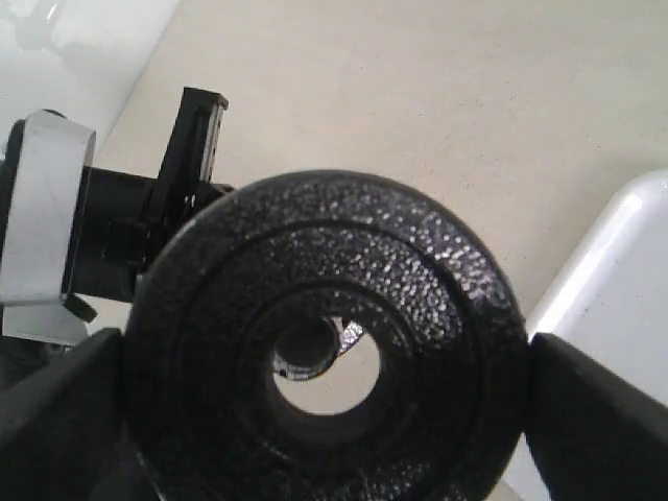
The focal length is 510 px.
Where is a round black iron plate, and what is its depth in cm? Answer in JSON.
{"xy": [358, 247], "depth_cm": 10.9}
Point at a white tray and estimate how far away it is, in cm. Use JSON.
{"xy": [606, 302], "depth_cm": 28.6}
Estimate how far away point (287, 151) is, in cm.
52.8
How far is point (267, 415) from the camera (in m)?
0.111
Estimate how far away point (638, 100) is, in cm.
31.6
